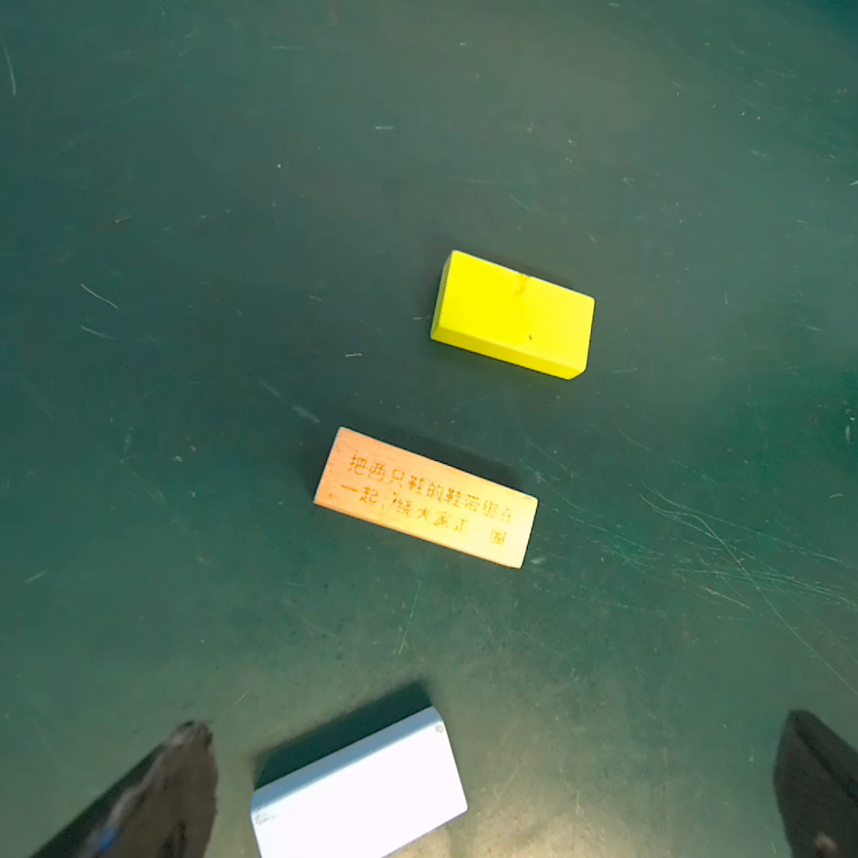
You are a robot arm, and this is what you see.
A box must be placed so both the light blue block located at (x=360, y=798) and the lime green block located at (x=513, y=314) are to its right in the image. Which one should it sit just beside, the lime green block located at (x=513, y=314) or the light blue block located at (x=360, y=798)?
the light blue block
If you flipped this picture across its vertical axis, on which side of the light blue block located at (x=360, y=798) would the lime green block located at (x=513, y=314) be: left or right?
left
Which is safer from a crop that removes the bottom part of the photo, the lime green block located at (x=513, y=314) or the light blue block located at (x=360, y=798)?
the lime green block
